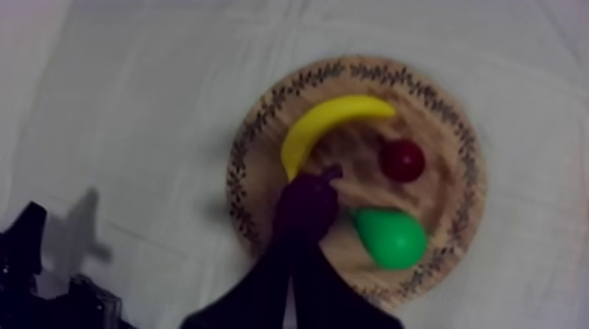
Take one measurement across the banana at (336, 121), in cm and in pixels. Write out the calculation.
Physical size ≈ 12.5 cm
Opposite edges: (281, 157), (374, 97)
Apparent size = √((374 − 281)² + (157 − 97)²) = 111 px
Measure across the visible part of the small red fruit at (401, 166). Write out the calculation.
Physical size ≈ 4.5 cm
Opposite edges: (401, 139), (401, 182)
Apparent size = 182 − 139 = 43 px
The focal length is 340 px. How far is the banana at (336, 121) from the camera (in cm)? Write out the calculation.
Distance = focal length × physical size / apparent size = 340 × 12.5 / 111 = 38.3 cm
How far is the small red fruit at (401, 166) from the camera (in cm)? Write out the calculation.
Distance = focal length × physical size / apparent size = 340 × 4.5 / 43 = 35.6 cm
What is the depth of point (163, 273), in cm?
40.9
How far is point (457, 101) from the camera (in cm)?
37.5
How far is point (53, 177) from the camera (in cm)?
46.1
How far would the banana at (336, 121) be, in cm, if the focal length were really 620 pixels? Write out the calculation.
Distance = focal length × physical size / apparent size = 620 × 12.5 / 111 = 69.8 cm
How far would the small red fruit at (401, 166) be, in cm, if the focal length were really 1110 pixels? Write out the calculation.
Distance = focal length × physical size / apparent size = 1110 × 4.5 / 43 = 116.2 cm
